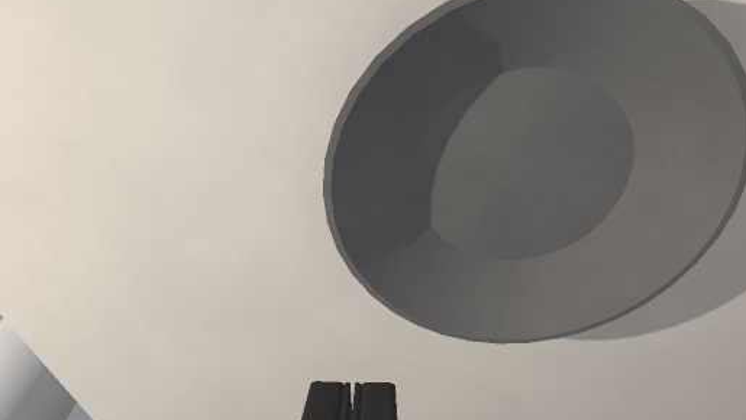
the plate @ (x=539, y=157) along-axis offset from fingertips	4 inches
remaining TCP advance to point (x=485, y=216)	4 inches
sideways move to point (x=485, y=216)	2 inches to the right
the plate left/right of gripper	right
